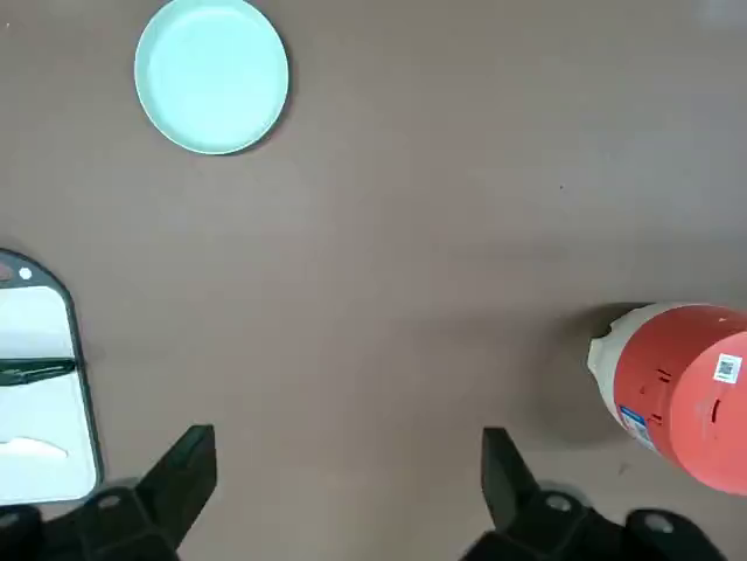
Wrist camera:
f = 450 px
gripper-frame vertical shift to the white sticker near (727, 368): 6 centimetres down
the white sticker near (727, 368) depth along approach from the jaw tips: 26 centimetres
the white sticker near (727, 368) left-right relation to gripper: right
